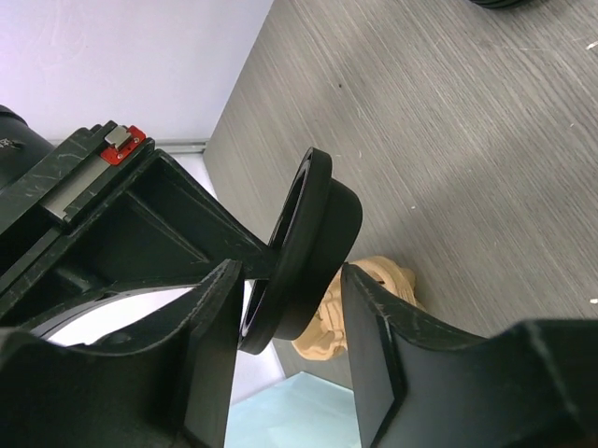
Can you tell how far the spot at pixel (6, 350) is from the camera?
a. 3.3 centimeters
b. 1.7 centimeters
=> a. 3.3 centimeters
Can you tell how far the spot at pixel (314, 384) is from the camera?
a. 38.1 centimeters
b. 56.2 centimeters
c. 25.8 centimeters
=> b. 56.2 centimeters
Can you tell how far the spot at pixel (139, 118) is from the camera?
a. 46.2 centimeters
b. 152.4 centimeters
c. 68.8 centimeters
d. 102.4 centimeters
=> c. 68.8 centimeters
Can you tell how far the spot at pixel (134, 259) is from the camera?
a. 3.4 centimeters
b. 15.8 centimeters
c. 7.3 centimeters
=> b. 15.8 centimeters
